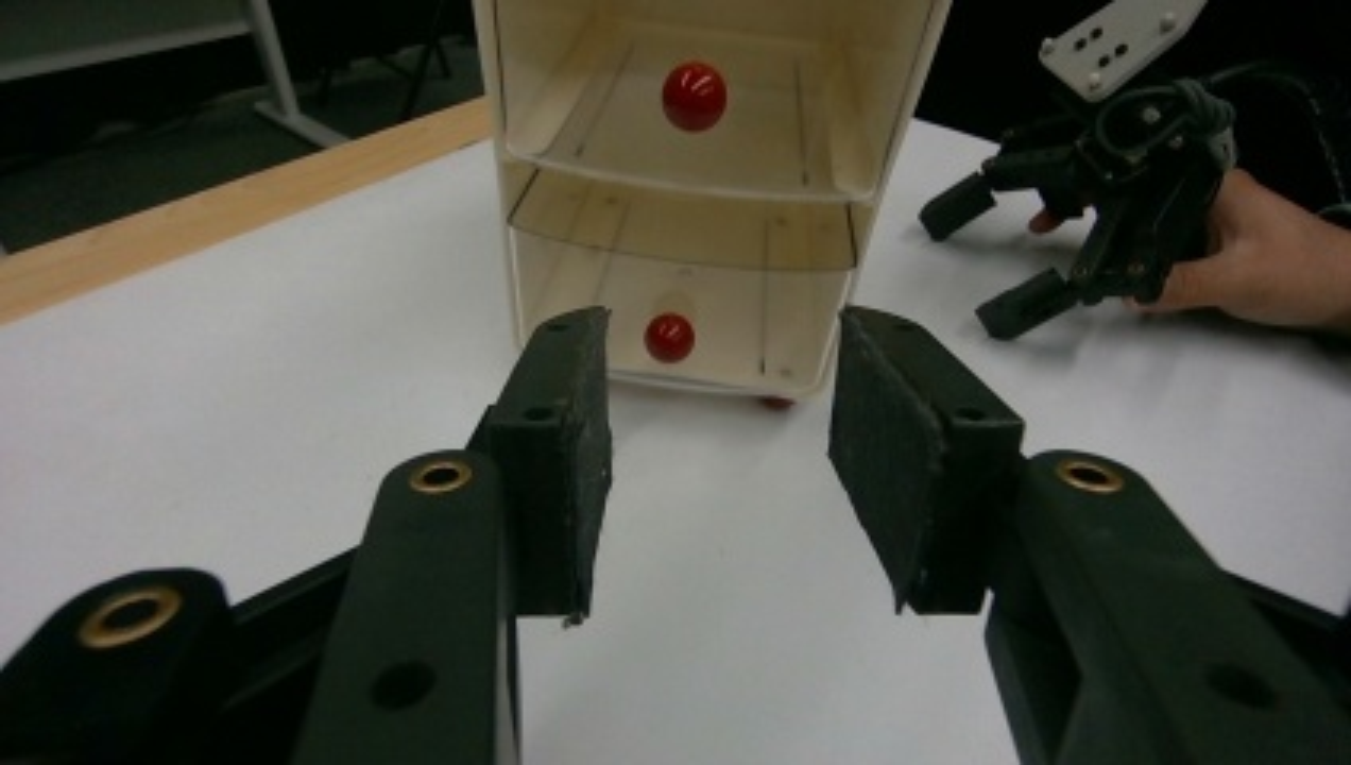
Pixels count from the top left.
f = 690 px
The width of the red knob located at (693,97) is 16 mm.
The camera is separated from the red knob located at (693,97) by 179 mm.
